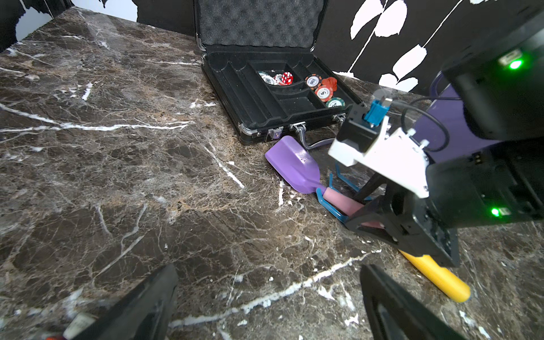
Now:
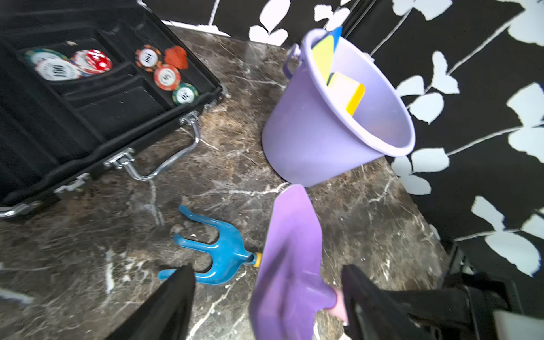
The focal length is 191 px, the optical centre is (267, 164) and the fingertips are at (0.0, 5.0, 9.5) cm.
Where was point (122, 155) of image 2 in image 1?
[300, 123]
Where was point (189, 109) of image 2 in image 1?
[339, 111]
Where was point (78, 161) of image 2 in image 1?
[281, 118]
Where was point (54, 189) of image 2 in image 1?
[268, 129]
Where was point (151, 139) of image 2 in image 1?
[312, 124]
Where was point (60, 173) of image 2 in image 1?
[273, 121]
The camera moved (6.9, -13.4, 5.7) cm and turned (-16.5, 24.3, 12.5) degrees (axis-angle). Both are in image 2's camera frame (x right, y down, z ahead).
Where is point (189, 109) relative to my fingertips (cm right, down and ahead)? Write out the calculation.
In image 1: (339, 111)
Lens distortion: small
Without the rotation = (339, 111) rotated by (16.5, -24.3, -12.5) degrees = (238, 42)
Parallax in y = 42 - 109 = -67 px
Pixels from centre = 42 - 164 = -122 px
Depth = (focal length * move down - pixels from centre * move ahead) / parallax = (191 * (-13.4) - (-122) * 5.7) / (-67) = (-2559.4 - (-695.4)) / (-67) = -1864 / (-67) = 27.8 cm
Right of the camera ≈ -11.3 cm
Down from the camera ≈ -7.6 cm
From the fingertips = (right, down, depth) - fingertips = (-11.3, -7.6, 27.8) - (0.0, 5.0, 9.5) = (-11.3, -12.6, 18.3) cm
Is that point where the fingertips would close? no
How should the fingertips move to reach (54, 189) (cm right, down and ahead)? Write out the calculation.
In image 1: (268, 129)
Lens distortion: small
Without the rotation = (268, 129) rotated by (16.5, -24.3, -12.5) degrees = (160, 70)
Parallax in y = 70 - 189 = -119 px
Pixels from centre = 70 - 164 = -94 px
Depth = (focal length * move down - pixels from centre * move ahead) / parallax = (191 * (-13.4) - (-94) * 5.7) / (-119) = (-2559.4 - (-535.8)) / (-119) = -2023.6 / (-119) = 17.0 cm
Right of the camera = (x - centre x) * depth / focal length = (54 - 267) * 17.0 / 191 = -19.0 cm
Down from the camera = (y - centre y) * depth / focal length = (189 - 164) * 17.0 / 191 = 2.2 cm
From the fingertips = (right, down, depth) - fingertips = (-19.0, 2.2, 17.0) - (0.0, 5.0, 9.5) = (-19.0, -2.8, 7.5) cm
Is that point where the fingertips would close? no
